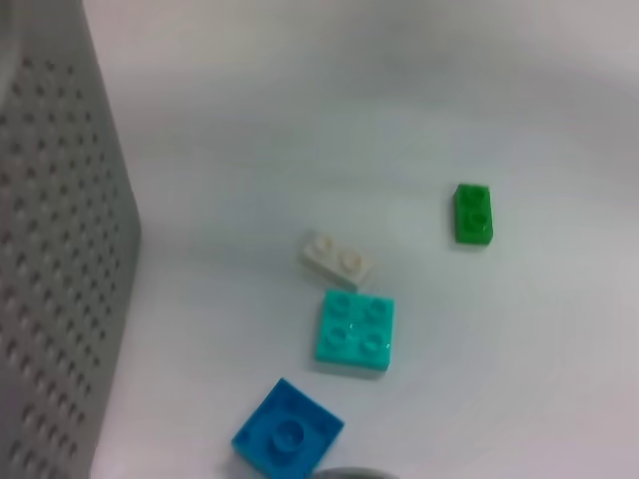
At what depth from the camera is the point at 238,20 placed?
0.40m

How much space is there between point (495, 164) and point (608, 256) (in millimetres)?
76

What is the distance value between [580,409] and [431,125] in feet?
0.57

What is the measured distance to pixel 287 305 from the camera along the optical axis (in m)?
0.28

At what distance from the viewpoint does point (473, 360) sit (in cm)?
27.3

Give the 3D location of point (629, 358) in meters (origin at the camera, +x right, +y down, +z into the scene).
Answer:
(0.143, 0.052, 0.277)

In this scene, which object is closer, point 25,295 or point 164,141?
point 25,295

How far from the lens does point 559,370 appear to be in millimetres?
273

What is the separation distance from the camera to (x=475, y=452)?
0.25 m

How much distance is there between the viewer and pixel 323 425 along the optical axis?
0.24 m

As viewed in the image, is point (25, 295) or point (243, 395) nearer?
point (25, 295)

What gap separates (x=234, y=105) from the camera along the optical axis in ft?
1.17

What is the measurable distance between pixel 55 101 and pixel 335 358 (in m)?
0.15

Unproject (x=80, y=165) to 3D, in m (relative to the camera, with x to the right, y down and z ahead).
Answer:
(-0.074, -0.025, 0.194)

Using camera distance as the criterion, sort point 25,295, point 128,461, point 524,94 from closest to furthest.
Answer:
point 25,295 → point 128,461 → point 524,94

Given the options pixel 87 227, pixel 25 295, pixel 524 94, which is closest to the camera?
pixel 25 295

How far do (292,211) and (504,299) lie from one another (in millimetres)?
114

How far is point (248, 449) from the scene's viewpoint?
0.24 meters

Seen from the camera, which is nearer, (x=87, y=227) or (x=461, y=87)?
(x=87, y=227)

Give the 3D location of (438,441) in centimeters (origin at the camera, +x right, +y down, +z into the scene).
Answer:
(5.2, 8.2, 25.3)

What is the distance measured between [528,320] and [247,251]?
0.14 meters

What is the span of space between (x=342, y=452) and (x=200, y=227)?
13.0 cm

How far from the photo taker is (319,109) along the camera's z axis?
14.07 inches
